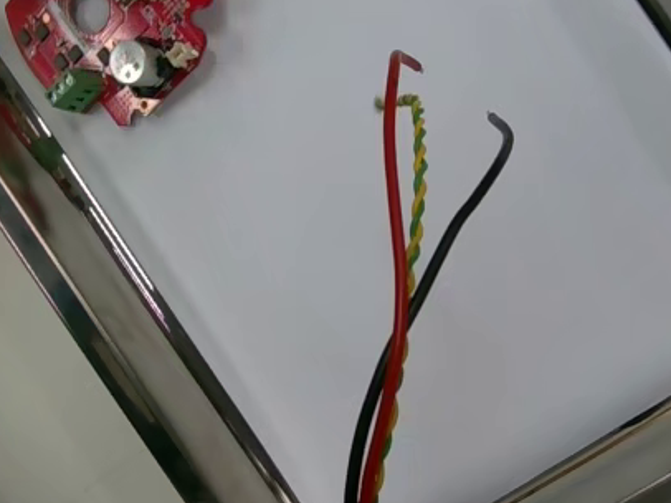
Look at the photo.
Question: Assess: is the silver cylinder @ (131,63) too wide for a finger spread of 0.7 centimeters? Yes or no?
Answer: yes

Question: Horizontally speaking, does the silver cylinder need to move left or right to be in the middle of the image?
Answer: right

